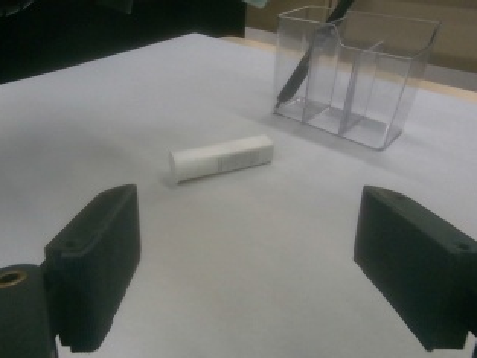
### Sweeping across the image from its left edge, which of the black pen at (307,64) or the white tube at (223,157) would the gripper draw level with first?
The white tube.

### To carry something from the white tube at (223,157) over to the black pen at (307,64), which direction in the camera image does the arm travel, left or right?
Right.

